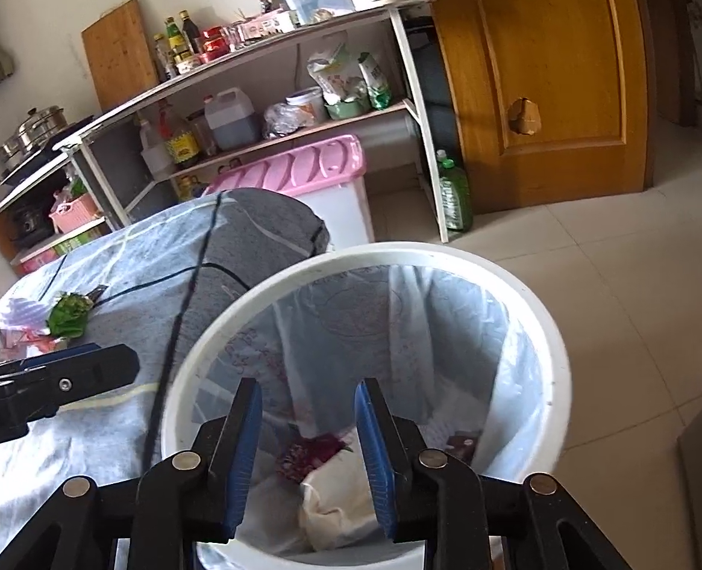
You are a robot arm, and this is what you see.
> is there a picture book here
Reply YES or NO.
NO
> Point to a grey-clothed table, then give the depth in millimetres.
column 140, row 279, 358 mm
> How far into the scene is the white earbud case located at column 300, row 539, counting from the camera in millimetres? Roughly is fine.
I don't see a white earbud case.
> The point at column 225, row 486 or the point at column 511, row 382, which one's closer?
the point at column 225, row 486
